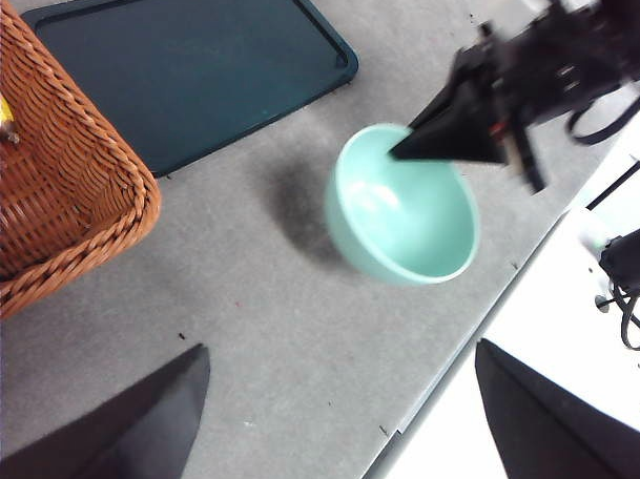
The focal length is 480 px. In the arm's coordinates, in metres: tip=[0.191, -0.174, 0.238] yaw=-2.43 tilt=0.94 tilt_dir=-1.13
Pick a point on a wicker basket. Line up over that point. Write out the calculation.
Wicker basket: at (80, 200)
Where the gripper would land: (224, 455)
Error right in the image ≈ -0.116 m
Error up in the image ≈ 0.145 m
Image right, in the arm's axes = (cos(yaw), sin(yaw)) = (cos(-2.43), sin(-2.43)) = (-0.757, -0.653)
Image up, in the arm's axes = (-sin(yaw), cos(yaw)) = (0.653, -0.757)
Move = error right × image right + error up × image up = -0.116 × (-0.757, -0.653) + 0.145 × (0.653, -0.757) = (0.182, -0.034) m
New position = tip + move = (0.191, -0.174) + (0.182, -0.034) = (0.373, -0.208) m
Distance to move = √(0.182² + (-0.034)²) = 0.185 m
Lined up to begin with (within 0.02 m)? 0.185 ≥ 0.02, so no
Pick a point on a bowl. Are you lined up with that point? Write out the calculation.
Bowl: at (403, 217)
Where the gripper would land: (224, 455)
Error right in the image ≈ 0.120 m
Error up in the image ≈ 0.184 m
Image right, in the arm's axes = (cos(yaw), sin(yaw)) = (cos(-2.43), sin(-2.43)) = (-0.757, -0.653)
Image up, in the arm's axes = (-sin(yaw), cos(yaw)) = (0.653, -0.757)
Move = error right × image right + error up × image up = 0.120 × (-0.757, -0.653) + 0.184 × (0.653, -0.757) = (0.029, -0.218) m
New position = tip + move = (0.191, -0.174) + (0.029, -0.218) = (0.220, -0.392) m
Distance to move = √(0.029² + (-0.218)²) = 0.220 m
Lined up (within 0.02 m)? 0.220 ≥ 0.02, so no
